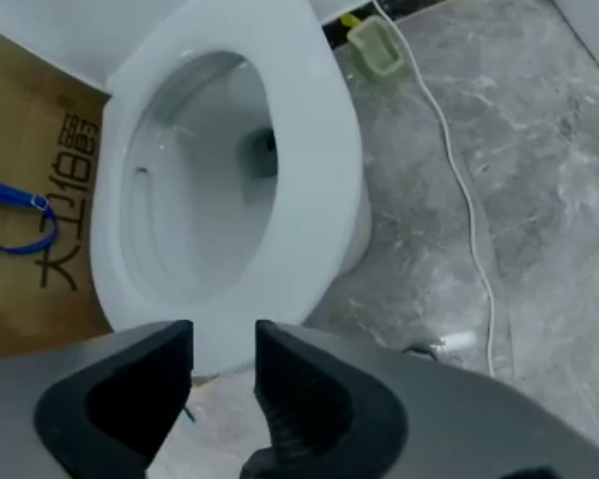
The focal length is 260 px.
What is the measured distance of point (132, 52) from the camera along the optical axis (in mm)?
266

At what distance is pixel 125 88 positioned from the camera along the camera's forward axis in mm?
287

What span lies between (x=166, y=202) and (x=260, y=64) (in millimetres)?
256

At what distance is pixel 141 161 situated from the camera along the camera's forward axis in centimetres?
32.6

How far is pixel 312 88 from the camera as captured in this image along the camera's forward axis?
18.8 centimetres

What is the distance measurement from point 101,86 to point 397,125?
60.4cm

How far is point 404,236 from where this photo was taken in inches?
20.93

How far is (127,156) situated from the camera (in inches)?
11.80

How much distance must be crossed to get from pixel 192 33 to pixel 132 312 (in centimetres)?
34.3

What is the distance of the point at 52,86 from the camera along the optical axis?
293mm

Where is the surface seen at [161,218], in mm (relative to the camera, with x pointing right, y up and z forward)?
(-203, 28, 348)

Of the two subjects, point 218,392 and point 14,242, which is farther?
point 218,392

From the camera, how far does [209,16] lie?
0.220 meters

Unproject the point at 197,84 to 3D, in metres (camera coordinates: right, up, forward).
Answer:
(-0.143, 0.231, 0.320)

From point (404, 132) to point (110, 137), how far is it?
57.7cm

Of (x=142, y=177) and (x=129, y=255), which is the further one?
(x=142, y=177)

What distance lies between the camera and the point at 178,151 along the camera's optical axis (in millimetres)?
375

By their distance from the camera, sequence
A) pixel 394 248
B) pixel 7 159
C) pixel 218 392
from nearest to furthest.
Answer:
pixel 7 159
pixel 394 248
pixel 218 392

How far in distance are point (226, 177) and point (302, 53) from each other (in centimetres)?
28.3

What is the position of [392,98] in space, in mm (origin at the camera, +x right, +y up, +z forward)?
(230, 311, 554)

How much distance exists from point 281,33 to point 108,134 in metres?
0.297

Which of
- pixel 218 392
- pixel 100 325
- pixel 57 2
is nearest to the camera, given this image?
pixel 57 2
